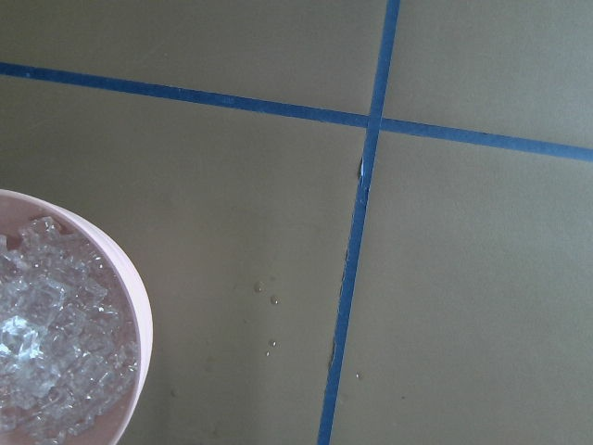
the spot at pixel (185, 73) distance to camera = 35.2 centimetres.
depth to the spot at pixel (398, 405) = 35.8 centimetres.
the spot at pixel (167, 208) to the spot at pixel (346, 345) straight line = 18.8 centimetres.
